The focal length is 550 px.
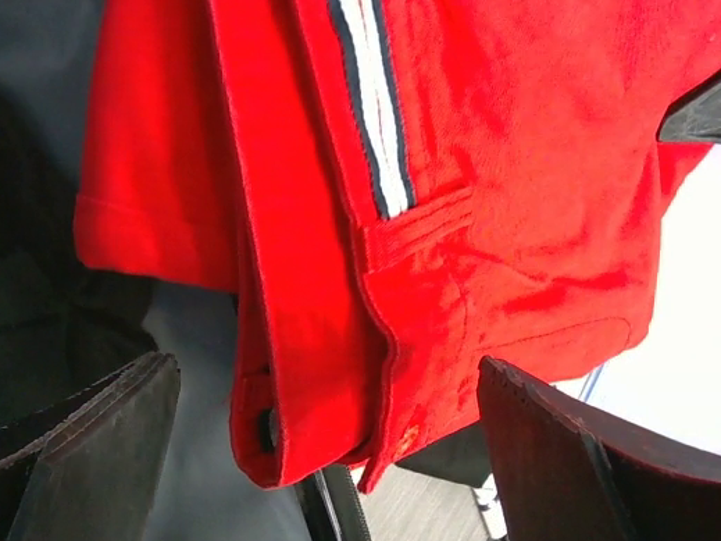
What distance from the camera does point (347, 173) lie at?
147mm

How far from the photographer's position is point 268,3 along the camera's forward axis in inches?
5.25

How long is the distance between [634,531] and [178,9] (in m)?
0.142

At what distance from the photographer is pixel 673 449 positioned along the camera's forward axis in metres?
0.083

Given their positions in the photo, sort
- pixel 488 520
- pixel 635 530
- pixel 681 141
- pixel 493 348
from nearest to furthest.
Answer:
1. pixel 635 530
2. pixel 493 348
3. pixel 681 141
4. pixel 488 520

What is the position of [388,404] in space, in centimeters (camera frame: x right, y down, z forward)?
(0.8, 4.1, 16.5)

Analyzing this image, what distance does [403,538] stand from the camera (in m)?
0.433

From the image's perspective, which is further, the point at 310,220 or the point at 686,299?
the point at 686,299

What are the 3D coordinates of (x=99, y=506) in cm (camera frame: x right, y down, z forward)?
(-4.8, 4.3, 9.5)

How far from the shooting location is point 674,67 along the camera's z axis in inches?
9.63

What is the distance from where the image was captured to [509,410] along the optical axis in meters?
0.122

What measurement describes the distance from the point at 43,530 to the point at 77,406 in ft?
0.085

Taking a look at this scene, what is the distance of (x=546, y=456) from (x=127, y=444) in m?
0.083

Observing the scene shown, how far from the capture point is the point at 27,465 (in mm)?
74

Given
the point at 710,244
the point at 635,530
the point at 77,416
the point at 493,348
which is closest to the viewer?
the point at 635,530

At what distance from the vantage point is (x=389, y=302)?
0.527 ft

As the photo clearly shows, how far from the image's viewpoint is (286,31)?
13.6cm

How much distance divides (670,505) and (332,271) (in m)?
0.103

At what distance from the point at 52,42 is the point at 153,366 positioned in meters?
0.118

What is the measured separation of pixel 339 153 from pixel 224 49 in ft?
0.123

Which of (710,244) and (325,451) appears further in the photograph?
(710,244)

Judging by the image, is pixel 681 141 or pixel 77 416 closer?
pixel 77 416

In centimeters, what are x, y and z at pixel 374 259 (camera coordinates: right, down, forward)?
(0.4, -0.3, 15.5)
